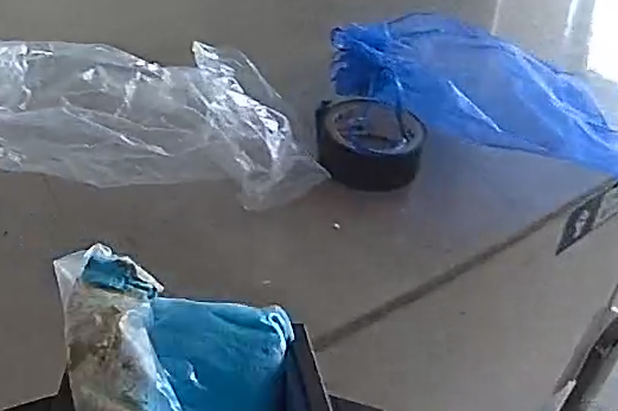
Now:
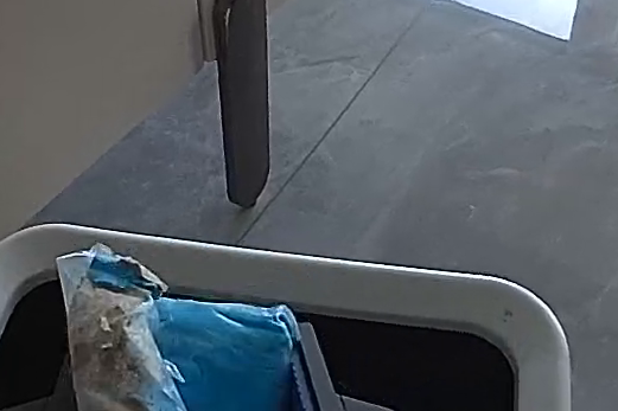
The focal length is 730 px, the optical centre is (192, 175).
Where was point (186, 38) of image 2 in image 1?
[572, 364]
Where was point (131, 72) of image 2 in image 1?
[531, 393]
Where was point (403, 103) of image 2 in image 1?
out of view
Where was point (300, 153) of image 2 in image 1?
out of view
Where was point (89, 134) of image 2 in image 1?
out of view
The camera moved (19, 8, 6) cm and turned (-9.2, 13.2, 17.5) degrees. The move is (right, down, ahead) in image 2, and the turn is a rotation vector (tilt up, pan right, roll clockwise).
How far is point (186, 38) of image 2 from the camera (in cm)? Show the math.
Same point in image 1: (572, 364)
Lens distortion: too large to triangulate
Depth by eye ≈ 49.3 cm
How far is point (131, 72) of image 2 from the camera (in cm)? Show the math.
Same point in image 1: (531, 393)
Lens distortion: too large to triangulate
Depth by eye ≈ 46.1 cm
